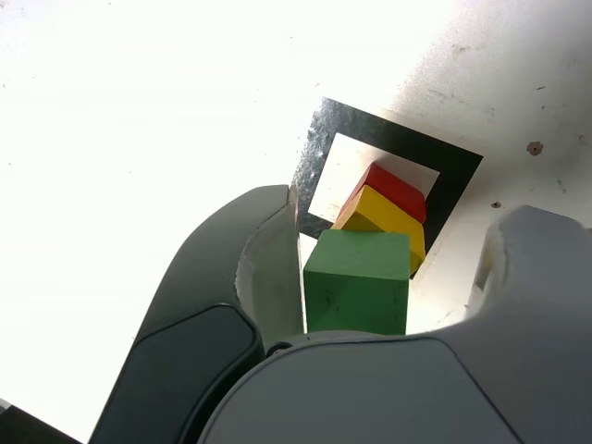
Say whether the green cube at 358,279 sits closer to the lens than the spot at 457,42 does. yes
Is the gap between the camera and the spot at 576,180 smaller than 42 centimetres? yes
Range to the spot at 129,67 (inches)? 10.1 inches
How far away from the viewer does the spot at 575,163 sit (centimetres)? 20.2 centimetres
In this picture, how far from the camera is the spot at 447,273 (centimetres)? 25.2 centimetres
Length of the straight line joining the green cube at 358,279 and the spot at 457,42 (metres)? 0.150 metres
